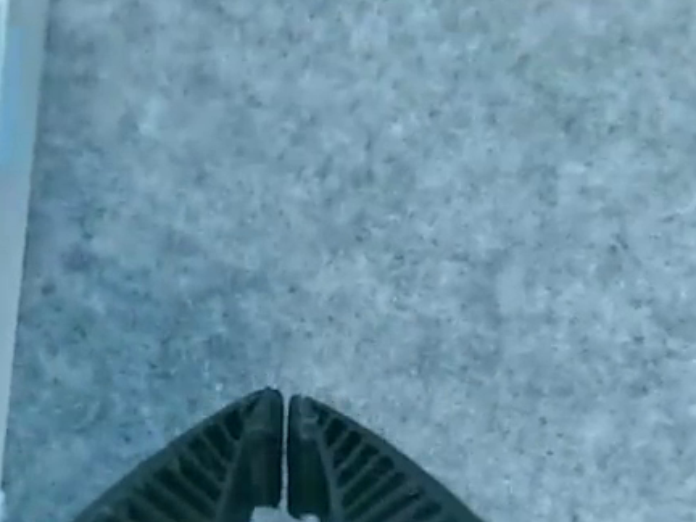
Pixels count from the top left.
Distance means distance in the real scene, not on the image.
Input: Can you measure pixel (579, 208) to pixel (271, 456)?
Output: They're about 8.3cm apart.
Input: Can you measure pixel (398, 419) to pixel (593, 13)?
Output: They're about 9.6cm apart.
Input: Can you measure pixel (95, 248) to pixel (445, 140)?
Output: They're about 7.3cm apart.
Input: Which is closer to the camera if you compare pixel (271, 456) and pixel (593, 13)?
Output: Pixel (271, 456), it seems.
Input: How far does the camera sit from pixel (95, 248)?
Output: The camera is 14.0cm from pixel (95, 248).
Input: Report the depth value at pixel (579, 208).
Output: The camera is 15.2cm from pixel (579, 208).
Input: How far does pixel (398, 419) lie from the point of view of this shot?
Output: Maybe 14.1cm.
